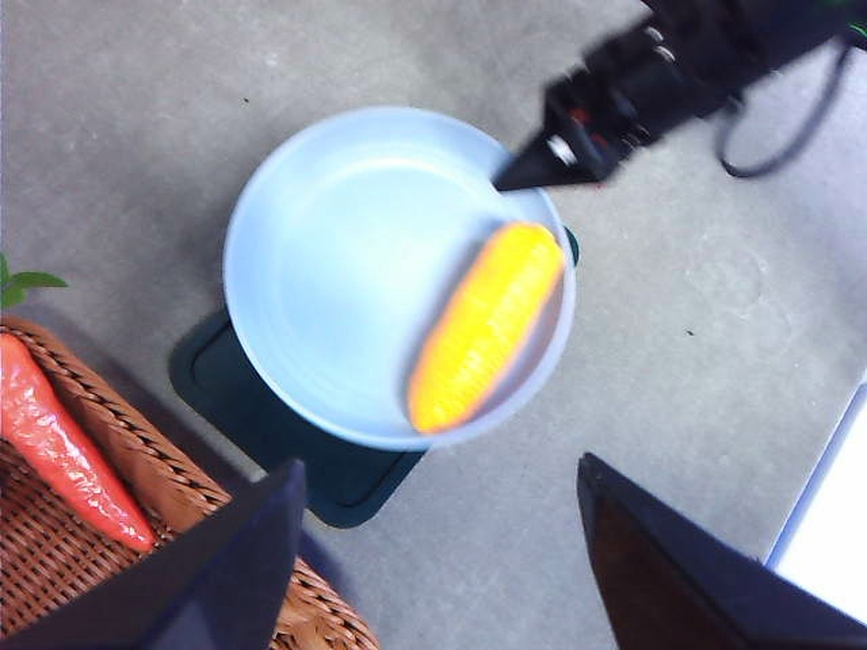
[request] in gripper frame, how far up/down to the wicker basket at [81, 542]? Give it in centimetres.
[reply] down: 17.1
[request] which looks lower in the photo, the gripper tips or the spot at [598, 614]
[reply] the spot at [598, 614]
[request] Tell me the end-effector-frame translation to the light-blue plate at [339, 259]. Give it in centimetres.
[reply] left: 6.9 / down: 2.9 / forward: 28.5
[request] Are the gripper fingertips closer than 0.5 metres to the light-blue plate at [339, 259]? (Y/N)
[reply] Y
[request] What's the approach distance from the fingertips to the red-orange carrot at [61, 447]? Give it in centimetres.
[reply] 18.0
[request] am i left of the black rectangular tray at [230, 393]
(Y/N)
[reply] N
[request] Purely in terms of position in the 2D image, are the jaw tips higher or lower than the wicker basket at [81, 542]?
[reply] higher
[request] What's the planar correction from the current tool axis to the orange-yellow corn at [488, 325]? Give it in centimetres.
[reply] right: 2.6 / down: 5.9
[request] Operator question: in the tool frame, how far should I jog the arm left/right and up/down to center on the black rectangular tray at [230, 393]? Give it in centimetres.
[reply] left: 13.8 / down: 10.9
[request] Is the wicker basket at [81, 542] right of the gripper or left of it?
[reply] left
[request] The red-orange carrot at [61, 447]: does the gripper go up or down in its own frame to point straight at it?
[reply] down
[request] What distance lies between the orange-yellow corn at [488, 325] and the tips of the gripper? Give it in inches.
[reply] 9.9
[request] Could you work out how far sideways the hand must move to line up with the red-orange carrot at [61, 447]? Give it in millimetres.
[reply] left: 204
